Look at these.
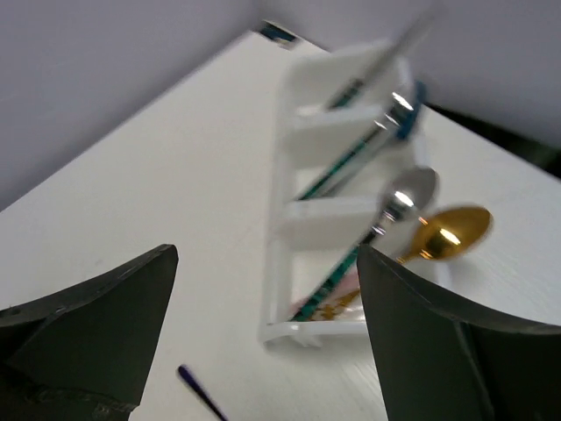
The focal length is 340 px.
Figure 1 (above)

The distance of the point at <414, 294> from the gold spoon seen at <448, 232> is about 8.7 in.
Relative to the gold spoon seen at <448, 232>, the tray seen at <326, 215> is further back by 1.9 in.
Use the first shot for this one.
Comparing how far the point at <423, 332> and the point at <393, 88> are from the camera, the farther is the point at <393, 88>.
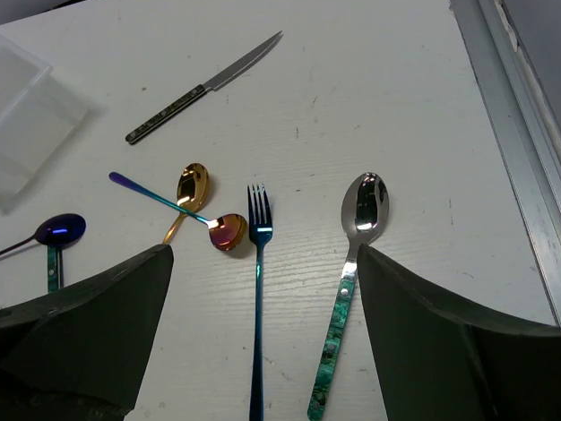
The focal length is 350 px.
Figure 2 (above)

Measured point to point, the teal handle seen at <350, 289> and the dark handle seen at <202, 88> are 11.7 in apart.
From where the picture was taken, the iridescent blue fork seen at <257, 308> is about 12.5 in away.
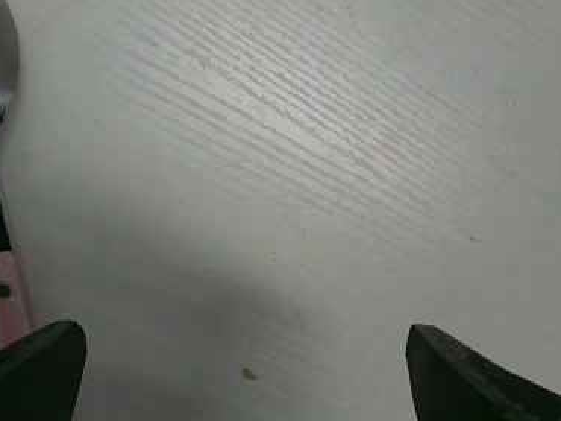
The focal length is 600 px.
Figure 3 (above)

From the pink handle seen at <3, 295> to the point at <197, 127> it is 3.4 in.
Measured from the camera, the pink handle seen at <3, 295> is 7.6 in away.
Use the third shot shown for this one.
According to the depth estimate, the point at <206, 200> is 8.3 in from the camera.
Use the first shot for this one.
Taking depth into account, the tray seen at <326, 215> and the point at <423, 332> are 9.9 in apart.
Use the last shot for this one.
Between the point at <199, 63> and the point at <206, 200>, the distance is 1.8 in.
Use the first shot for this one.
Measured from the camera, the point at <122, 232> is 19.9 in away.
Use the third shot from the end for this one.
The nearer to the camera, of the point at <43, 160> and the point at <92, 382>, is the point at <92, 382>.
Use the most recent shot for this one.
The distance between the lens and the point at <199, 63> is 8.1 in.
